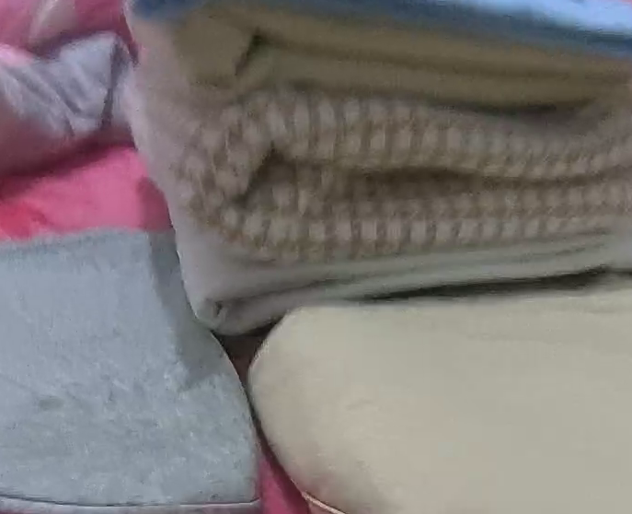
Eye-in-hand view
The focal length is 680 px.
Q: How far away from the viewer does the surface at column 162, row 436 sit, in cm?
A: Somewhere near 26.6 centimetres.
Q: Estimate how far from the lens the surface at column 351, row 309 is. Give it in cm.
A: Maybe 29.8 centimetres.
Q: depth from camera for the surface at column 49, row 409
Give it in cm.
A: The surface at column 49, row 409 sits about 27.3 centimetres away.
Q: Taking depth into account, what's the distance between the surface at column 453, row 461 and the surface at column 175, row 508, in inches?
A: The distance is about 3.8 inches.
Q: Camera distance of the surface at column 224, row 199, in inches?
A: Somewhere near 11.4 inches.
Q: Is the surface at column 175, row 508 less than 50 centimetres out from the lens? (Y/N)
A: Y
